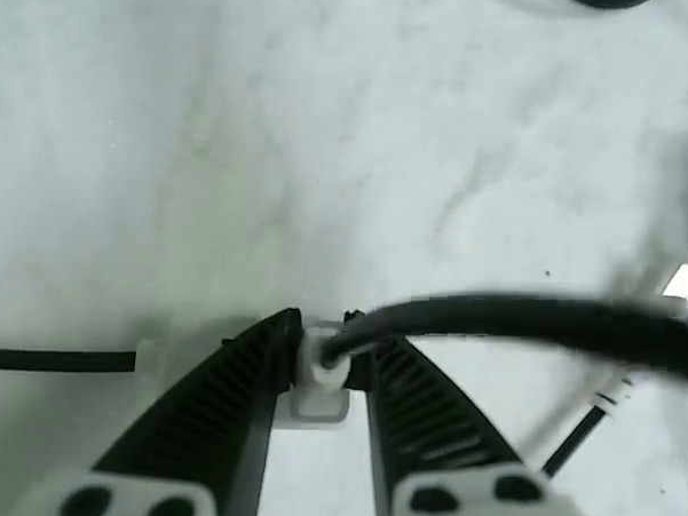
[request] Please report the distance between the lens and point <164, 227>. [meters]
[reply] It's about 0.152m away.
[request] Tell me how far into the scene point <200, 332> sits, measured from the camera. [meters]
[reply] Somewhere near 0.148m.
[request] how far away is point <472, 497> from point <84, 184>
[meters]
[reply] Looks like 0.134m.
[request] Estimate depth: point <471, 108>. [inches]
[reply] The depth is 6.6in.
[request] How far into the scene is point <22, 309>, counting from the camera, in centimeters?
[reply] I'd say 14.3cm.
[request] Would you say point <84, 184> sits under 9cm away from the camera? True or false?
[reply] False
